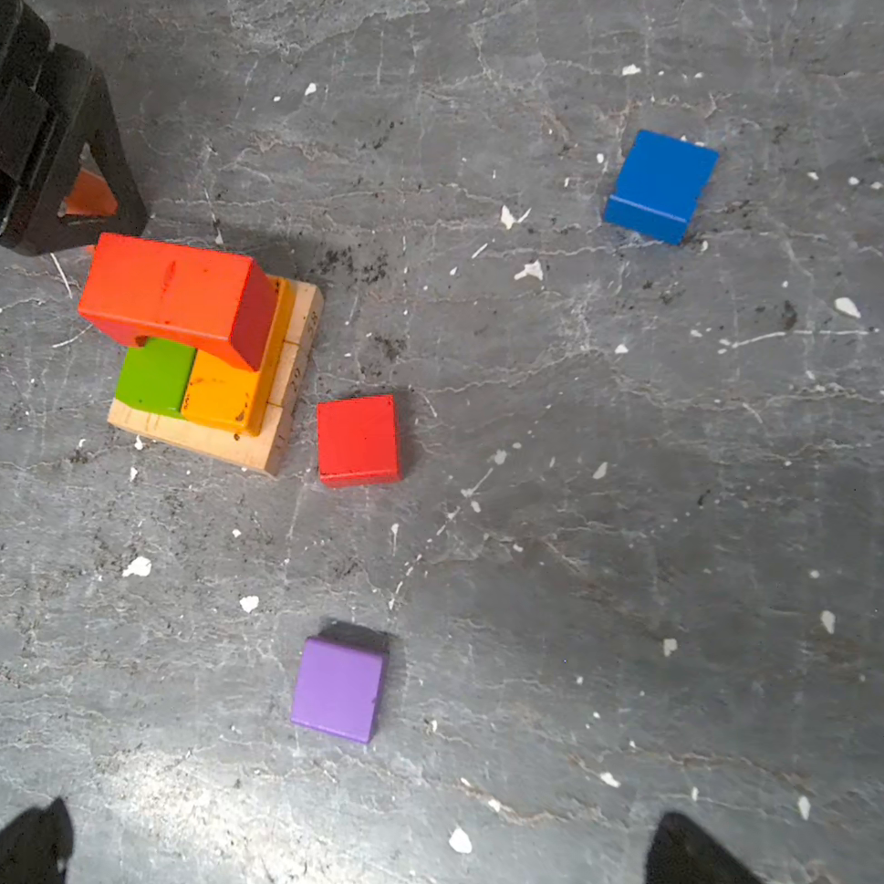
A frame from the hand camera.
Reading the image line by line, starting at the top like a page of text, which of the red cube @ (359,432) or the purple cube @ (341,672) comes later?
The purple cube.

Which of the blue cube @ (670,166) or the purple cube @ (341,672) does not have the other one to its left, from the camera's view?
The purple cube.

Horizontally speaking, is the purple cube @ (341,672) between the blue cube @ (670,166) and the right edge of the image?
No.

